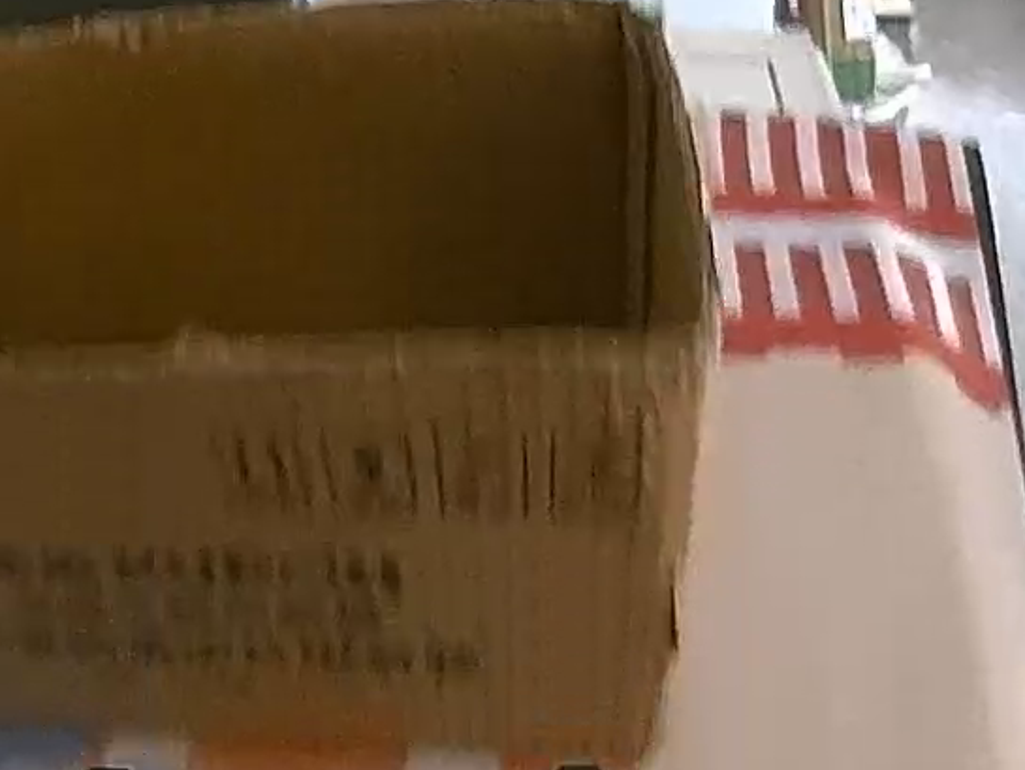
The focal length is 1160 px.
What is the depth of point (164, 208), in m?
0.35
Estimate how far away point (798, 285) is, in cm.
42.6
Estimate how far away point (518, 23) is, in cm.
29.1
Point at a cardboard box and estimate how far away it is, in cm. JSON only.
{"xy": [192, 373], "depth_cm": 20.5}
